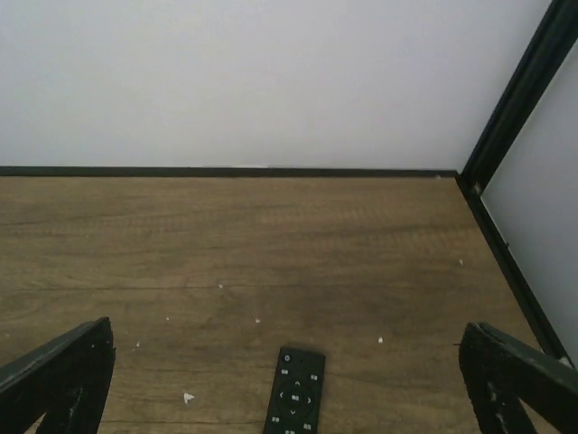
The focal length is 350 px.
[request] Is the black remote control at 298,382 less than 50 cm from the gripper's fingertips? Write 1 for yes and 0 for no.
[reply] 1
